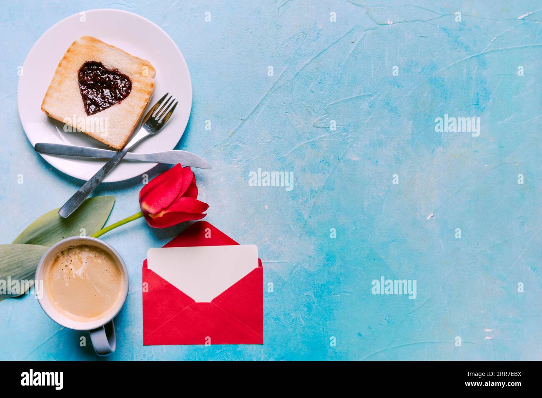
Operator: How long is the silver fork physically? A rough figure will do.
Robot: 190 millimeters
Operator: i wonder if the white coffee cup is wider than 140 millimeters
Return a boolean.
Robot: false
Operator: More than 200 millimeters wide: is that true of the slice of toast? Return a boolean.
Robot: false
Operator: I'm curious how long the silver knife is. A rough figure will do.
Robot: 204 millimeters
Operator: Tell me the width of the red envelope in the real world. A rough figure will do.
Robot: 147 millimeters
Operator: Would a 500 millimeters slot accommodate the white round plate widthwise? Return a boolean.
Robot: true
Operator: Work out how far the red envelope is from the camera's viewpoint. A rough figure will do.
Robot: 611 millimeters
